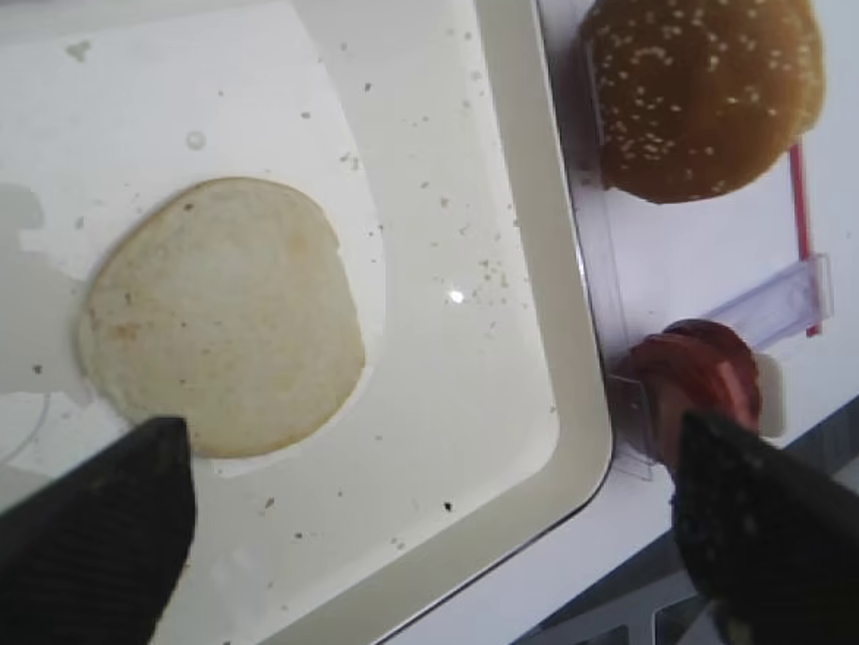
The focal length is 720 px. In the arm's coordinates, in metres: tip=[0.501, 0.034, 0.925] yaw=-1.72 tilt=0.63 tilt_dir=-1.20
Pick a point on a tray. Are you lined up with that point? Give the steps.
Tray: at (118, 94)
Spot straight below the gripper: (208, 359)
Error right in the picture ≈ -0.024 m
Error up in the picture ≈ 0.081 m
Picture right, in the arm's axes = (cos(yaw), sin(yaw)) = (cos(-1.72), sin(-1.72)) = (-0.149, -0.989)
Picture up, in the arm's axes = (-sin(yaw), cos(yaw)) = (0.989, -0.149)
Move = error right × picture right + error up × picture up = -0.024 × (-0.149, -0.989) + 0.081 × (0.989, -0.149) = (0.084, 0.012) m
Goal = tip + move = (0.501, 0.034) + (0.084, 0.012) = (0.585, 0.046) m
Distance to move = √(0.084² + 0.012²) = 0.085 m
Lined up (within 0.02 m)? 0.085 ≥ 0.02, so no
